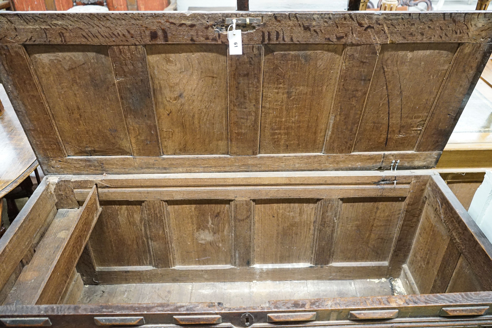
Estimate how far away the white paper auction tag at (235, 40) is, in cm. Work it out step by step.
Opposite edges: (234, 30), (235, 54)
Actual span ~ 9.4 cm
Span in pixels = sqrt((235 - 234)**2 + (54 - 30)**2) = 24 px
Focal length ~ 350 px
Depth = focal length * actual span / span in pixels = 350 * 9.4 / 24 = 137.1 cm
